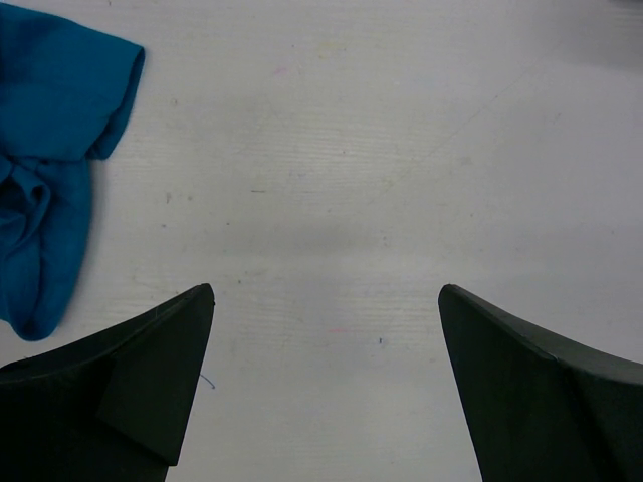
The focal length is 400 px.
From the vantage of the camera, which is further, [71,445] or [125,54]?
[125,54]

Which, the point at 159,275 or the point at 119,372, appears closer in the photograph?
the point at 119,372

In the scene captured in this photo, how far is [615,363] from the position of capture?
3.02 inches

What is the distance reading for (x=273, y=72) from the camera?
0.889 ft

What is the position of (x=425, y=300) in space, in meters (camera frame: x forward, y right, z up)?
(0.295, 0.072, -0.040)

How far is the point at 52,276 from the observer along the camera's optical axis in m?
0.272

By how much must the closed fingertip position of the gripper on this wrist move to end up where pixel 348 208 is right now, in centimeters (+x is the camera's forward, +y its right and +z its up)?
(13.5, 1.5, 4.6)

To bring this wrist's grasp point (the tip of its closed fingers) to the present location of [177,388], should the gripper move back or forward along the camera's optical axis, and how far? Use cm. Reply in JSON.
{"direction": "back", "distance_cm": 3.4}

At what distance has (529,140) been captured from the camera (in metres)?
0.284

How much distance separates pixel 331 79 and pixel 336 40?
27mm

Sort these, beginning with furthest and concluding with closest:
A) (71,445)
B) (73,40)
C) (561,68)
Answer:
1. (561,68)
2. (73,40)
3. (71,445)

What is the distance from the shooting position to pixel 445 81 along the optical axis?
0.909 ft

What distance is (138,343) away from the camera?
0.092 m

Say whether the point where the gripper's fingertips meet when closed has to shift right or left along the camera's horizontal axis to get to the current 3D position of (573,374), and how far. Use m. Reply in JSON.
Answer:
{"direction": "right", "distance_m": 0.045}

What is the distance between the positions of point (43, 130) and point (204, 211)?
0.116 m

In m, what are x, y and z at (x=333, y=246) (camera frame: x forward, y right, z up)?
(0.287, 0.002, 0.001)

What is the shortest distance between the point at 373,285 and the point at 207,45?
204 millimetres

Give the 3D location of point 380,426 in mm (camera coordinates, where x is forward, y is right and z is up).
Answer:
(306, 39, -139)

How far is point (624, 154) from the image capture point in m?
0.289

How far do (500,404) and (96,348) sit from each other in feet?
0.316

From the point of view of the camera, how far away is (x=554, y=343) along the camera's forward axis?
89 mm

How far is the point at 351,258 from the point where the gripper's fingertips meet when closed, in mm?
141

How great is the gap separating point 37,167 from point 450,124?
0.284 m

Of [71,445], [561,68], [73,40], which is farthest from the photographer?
[561,68]

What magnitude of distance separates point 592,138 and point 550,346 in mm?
266

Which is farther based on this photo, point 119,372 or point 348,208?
point 348,208

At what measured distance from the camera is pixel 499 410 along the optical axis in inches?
3.90
